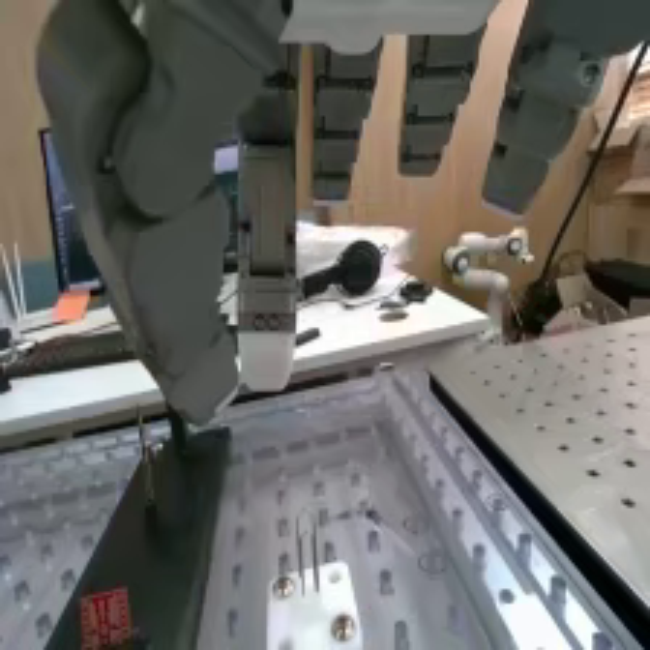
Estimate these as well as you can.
The depth at the small white holder at 314,610 is 18 cm.
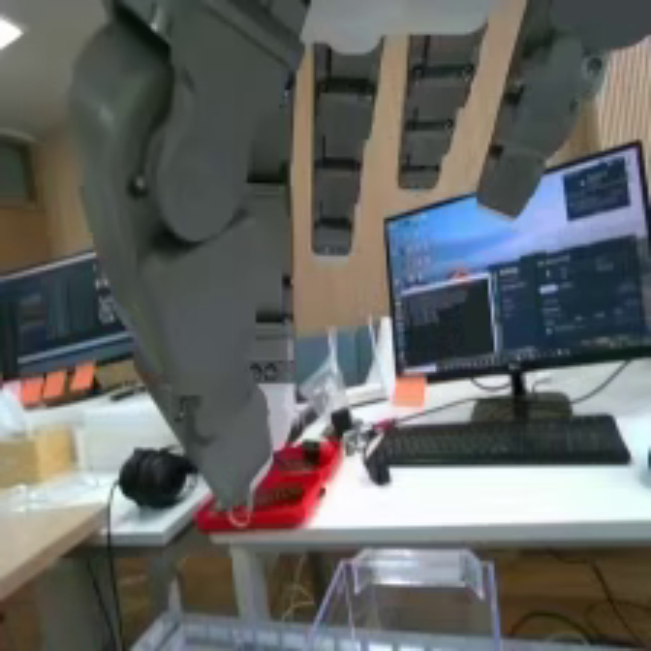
The depth at the spot at pixel 4,472 is 104 cm.
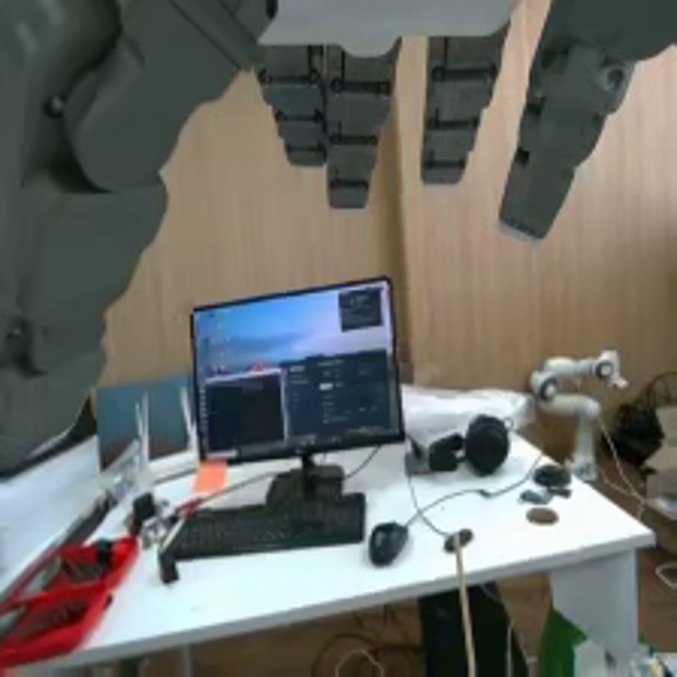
The depth at the spot at pixel 83,572 is 86 cm.
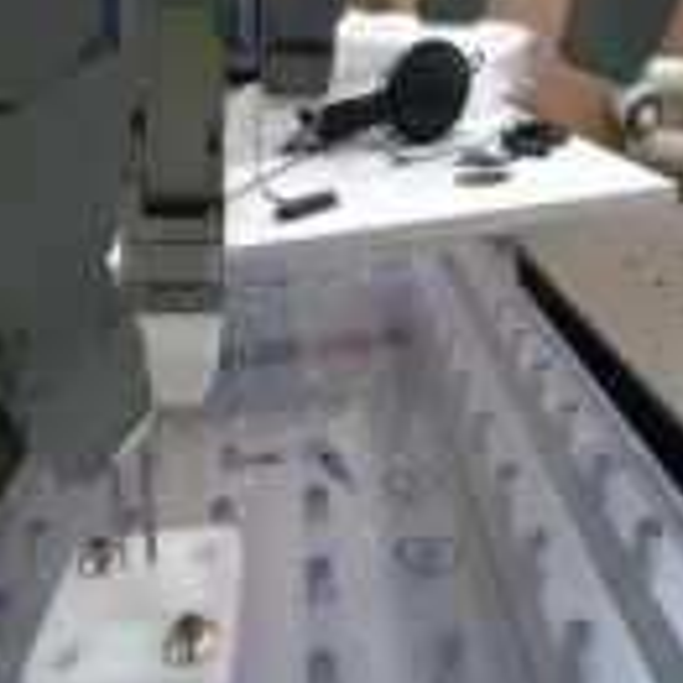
The depth at the spot at pixel 430,529 is 17 cm.
